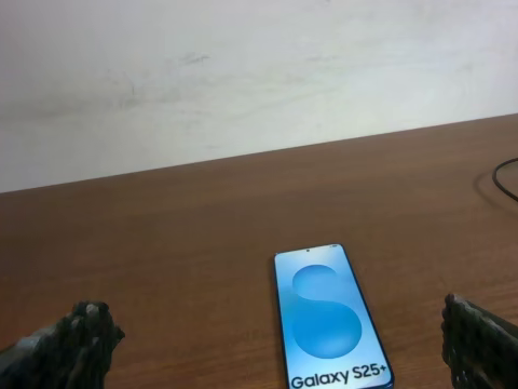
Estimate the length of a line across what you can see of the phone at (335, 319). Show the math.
True size ~ 7.4 cm
Edge pixels: (281, 326), (369, 315)
Size in pixels = sqrt((369 - 281)**2 + (326 - 315)**2) = 89 px
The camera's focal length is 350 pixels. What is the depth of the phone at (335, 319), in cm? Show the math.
Distance from the camera = focal length * true size / size in pixels = 350 * 7.4 / 89 = 29.1 cm
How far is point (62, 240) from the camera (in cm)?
46.2
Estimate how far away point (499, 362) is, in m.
0.07
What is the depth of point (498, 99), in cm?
63.6
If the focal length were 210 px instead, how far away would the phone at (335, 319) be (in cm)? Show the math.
Distance from the camera = focal length * true size / size in pixels = 210 * 7.4 / 89 = 17.5 cm
